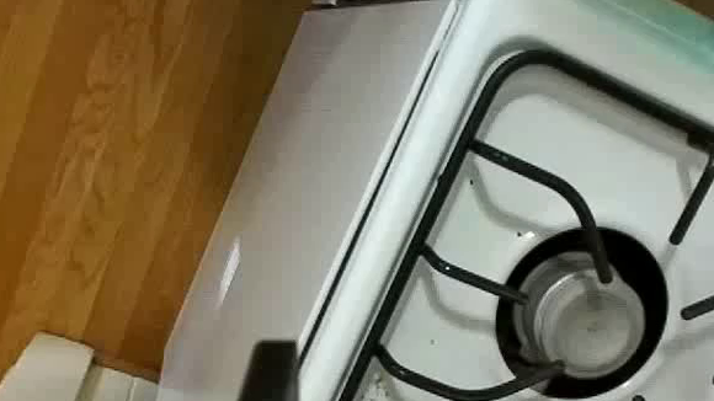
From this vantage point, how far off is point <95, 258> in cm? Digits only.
139
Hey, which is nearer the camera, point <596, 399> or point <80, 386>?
point <596, 399>
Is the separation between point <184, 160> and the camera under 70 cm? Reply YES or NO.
NO
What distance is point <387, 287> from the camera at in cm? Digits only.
46
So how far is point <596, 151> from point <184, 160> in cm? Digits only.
99
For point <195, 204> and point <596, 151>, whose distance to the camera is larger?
point <195, 204>
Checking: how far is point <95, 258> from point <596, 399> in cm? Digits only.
103
